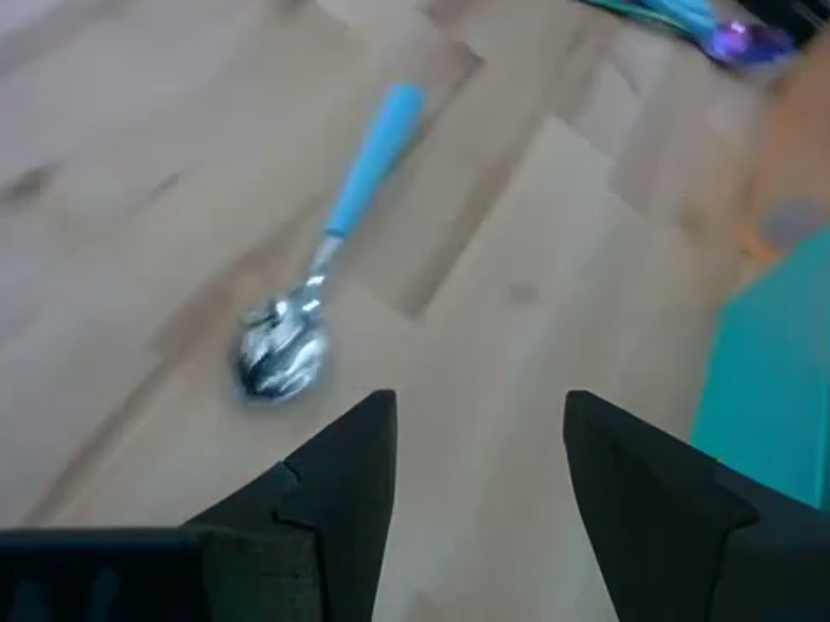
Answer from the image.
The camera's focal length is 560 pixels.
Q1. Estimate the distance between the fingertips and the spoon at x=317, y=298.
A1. 106 millimeters

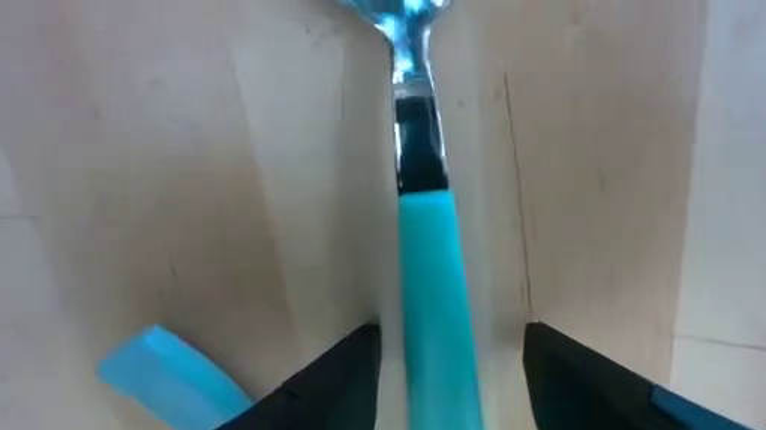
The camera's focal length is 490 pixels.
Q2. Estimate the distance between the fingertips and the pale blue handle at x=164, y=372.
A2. 61 millimeters

